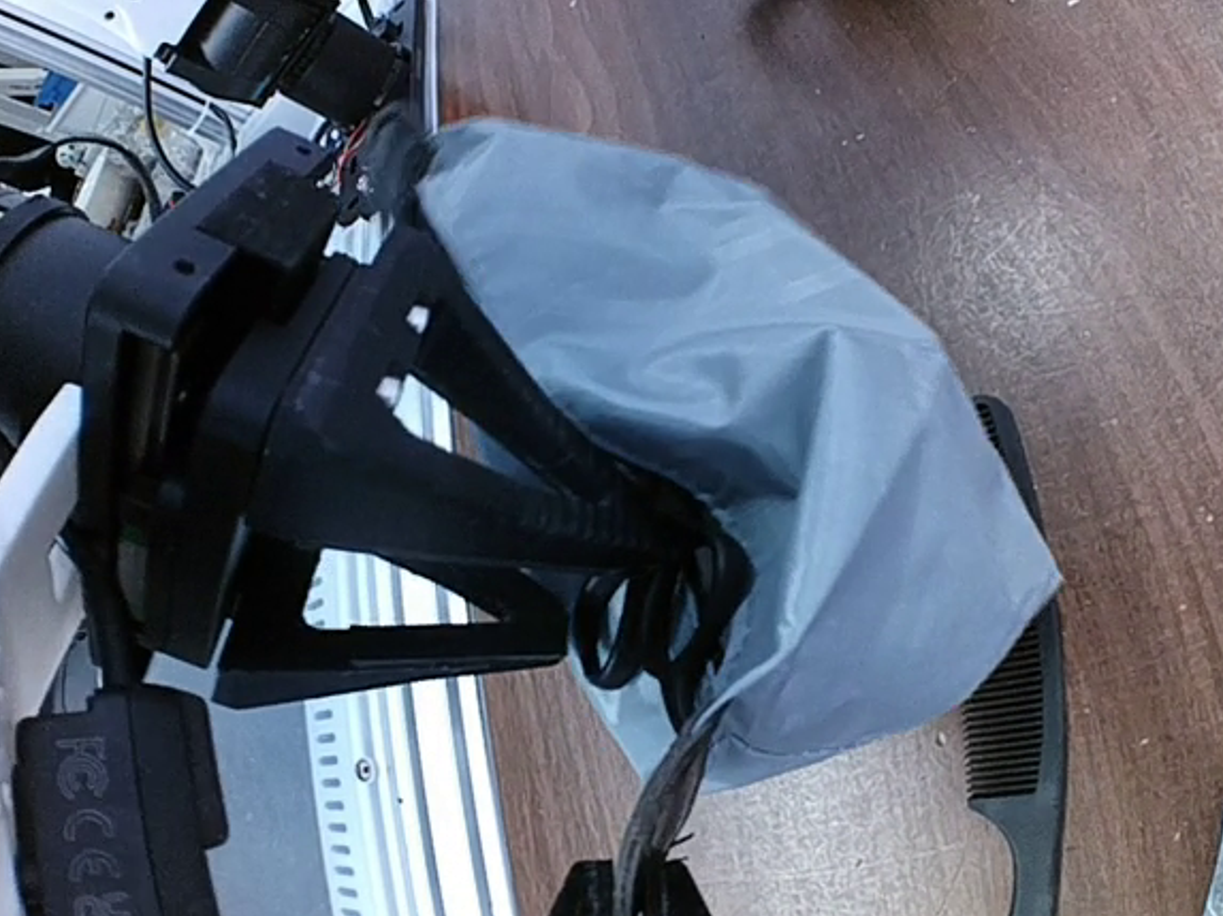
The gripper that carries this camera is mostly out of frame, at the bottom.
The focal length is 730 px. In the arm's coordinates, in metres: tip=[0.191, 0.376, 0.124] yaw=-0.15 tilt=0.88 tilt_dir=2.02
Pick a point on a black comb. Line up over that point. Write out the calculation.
Black comb: at (1017, 712)
Going straight down, the gripper lands at: (858, 790)
Gap right in the image ≈ 0.045 m
Gap up in the image ≈ 0.019 m
Image right, in the arm's axes = (cos(yaw), sin(yaw)) = (cos(-0.15), sin(-0.15)) = (0.989, -0.149)
Image up, in the arm's axes = (-sin(yaw), cos(yaw)) = (0.149, 0.989)
Move = gap right · image right + gap up · image up = 0.045 · (0.989, -0.149) + 0.019 · (0.149, 0.989) = (0.047, 0.012) m
Target = tip + move = (0.191, 0.376) + (0.047, 0.012) = (0.238, 0.388) m
Distance to move = √(0.047² + 0.012²) = 0.049 m
Already lined up (within 0.02 m)? 0.049 ≥ 0.02, so no
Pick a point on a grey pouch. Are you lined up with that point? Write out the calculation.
Grey pouch: at (703, 336)
Going straight down, the gripper lands at: (858, 790)
Gap right in the image ≈ 0.009 m, ignoring height (the point only appears left of the landing spot because of the viewpoint)
Gap up in the image ≈ 0.088 m
Image right, in the arm's axes = (cos(yaw), sin(yaw)) = (cos(-0.15), sin(-0.15)) = (0.989, -0.149)
Image up, in the arm's axes = (-sin(yaw), cos(yaw)) = (0.149, 0.989)
Move = gap right · image right + gap up · image up = 0.009 · (0.989, -0.149) + 0.088 · (0.149, 0.989) = (0.022, 0.086) m
Target = tip + move = (0.191, 0.376) + (0.022, 0.086) = (0.213, 0.462) m
Distance to move = √(0.022² + 0.086²) = 0.089 m
Lined up (within 0.02 m)? 0.089 ≥ 0.02, so no
